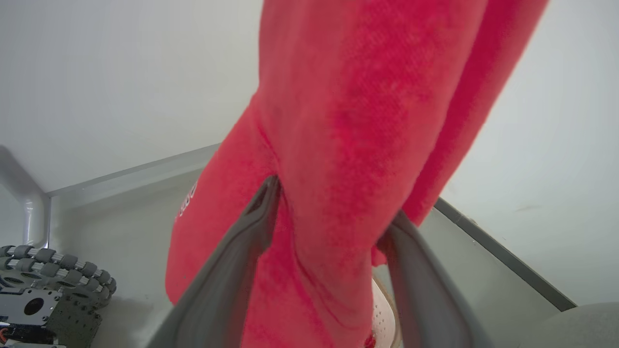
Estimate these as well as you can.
Please report how much more distance separates the camera from the surface at <497, 174> than from the surface at <49, 40>. (Unit: inches)
5.7
